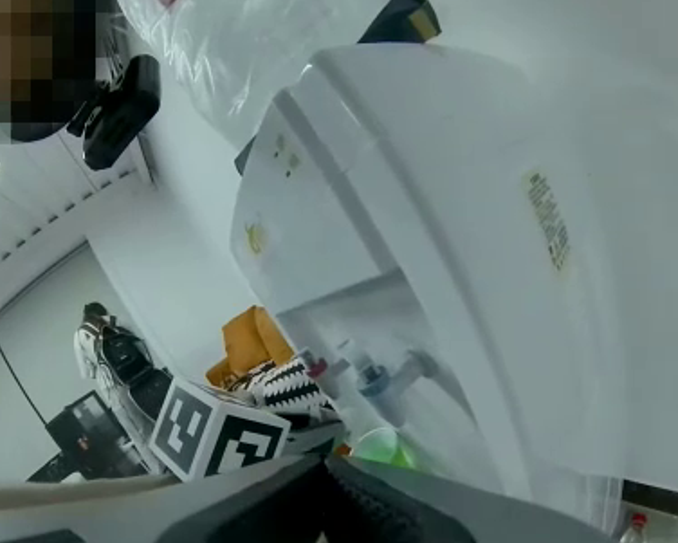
the surface at [365, 224] camera range = 0.131 metres
camera range to the surface at [105, 244] = 2.399 metres
the surface at [145, 257] or the surface at [287, 206] farther away = the surface at [145, 257]
closest between the surface at [130, 293] and the surface at [285, 141] = the surface at [285, 141]
distance from the surface at [285, 141] to the surface at [105, 244] = 3.349 metres
the surface at [482, 347] observed depth = 0.116 metres
